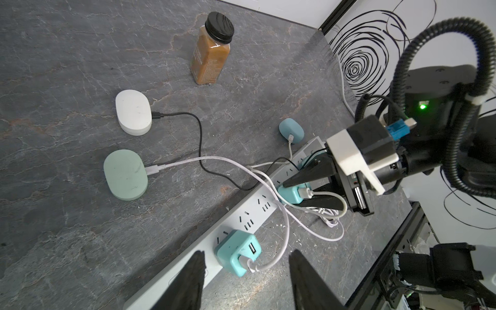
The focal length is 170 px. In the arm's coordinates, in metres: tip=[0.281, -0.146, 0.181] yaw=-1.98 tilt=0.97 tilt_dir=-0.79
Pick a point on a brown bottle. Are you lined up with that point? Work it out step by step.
Brown bottle: pixel (212, 48)
Spot straight below the gripper: (184, 244)
Offset right in the image: about -0.008 m, ignoring height (the point only appears right of the landing spot because of the viewpoint)
Offset up in the image: about 0.258 m
Image right, in the arm's axes = (cos(yaw), sin(yaw)) = (cos(-1.98), sin(-1.98)) = (-0.398, -0.917)
Image up, in the arm's axes = (-sin(yaw), cos(yaw)) = (0.917, -0.398)
Move = offset right * image right + offset up * image up = -0.008 * (-0.398, -0.917) + 0.258 * (0.917, -0.398) = (0.240, -0.095) m
Target = tip + move = (0.281, -0.146) + (0.240, -0.095) = (0.521, -0.241) m
Length of the move = sqrt(0.240^2 + (-0.095)^2) = 0.258 m
Lined up (within 0.02 m)? 0.258 >= 0.02, so no
